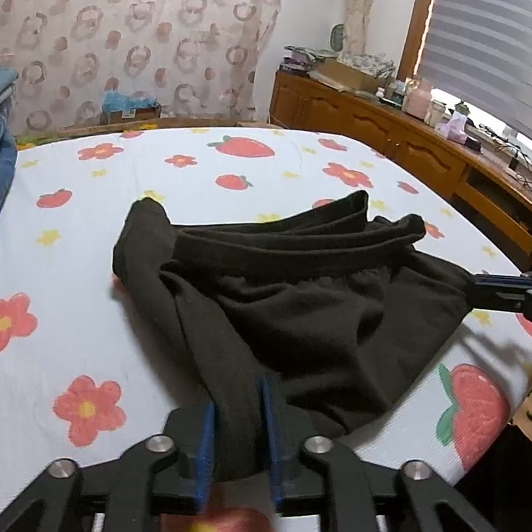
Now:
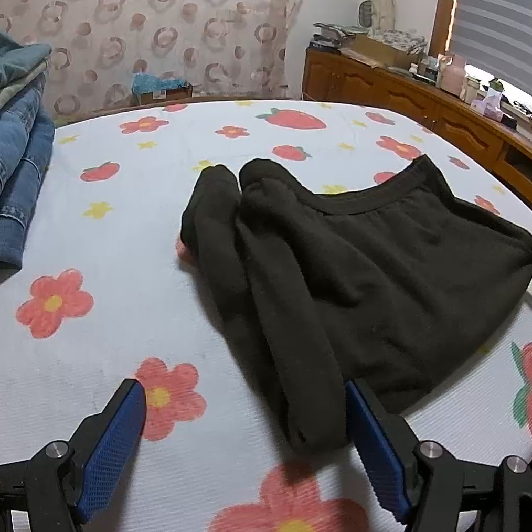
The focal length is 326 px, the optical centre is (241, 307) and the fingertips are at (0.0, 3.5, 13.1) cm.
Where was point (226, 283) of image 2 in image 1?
[152, 312]
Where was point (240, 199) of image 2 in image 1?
[167, 235]
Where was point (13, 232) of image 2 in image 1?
out of view
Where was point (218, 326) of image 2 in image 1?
[143, 350]
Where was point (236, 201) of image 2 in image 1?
[163, 238]
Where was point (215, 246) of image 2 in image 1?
[142, 279]
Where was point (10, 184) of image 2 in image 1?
out of view
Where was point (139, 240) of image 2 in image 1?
[81, 268]
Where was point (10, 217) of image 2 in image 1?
out of view
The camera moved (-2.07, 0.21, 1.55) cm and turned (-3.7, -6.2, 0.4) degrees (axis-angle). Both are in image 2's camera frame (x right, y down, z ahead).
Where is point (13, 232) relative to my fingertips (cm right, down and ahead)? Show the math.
In image 1: out of view, so can't triangulate
Depth ≈ 14.9 cm
Right of the camera ≈ -13.0 cm
Down from the camera ≈ -4.3 cm
From the fingertips = (right, down, depth) - fingertips = (-13.0, -4.3, 14.9) - (0.0, 3.5, 13.1) = (-13.0, -7.8, 1.8) cm
Between the fingers? no
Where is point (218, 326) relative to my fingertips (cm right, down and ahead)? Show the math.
In image 1: (143, 350)
Lens distortion: too large to triangulate
Depth ≈ 13.9 cm
Right of the camera = (x - centre x) × depth / focal length = (218 - 241) × 13.9 / 326 = -1.0 cm
Down from the camera = (y - centre y) × depth / focal length = (326 - 307) × 13.9 / 326 = 0.8 cm
From the fingertips = (right, down, depth) - fingertips = (-1.0, 0.8, 13.9) - (0.0, 3.5, 13.1) = (-1.0, -2.7, 0.8) cm
Between the fingers? no
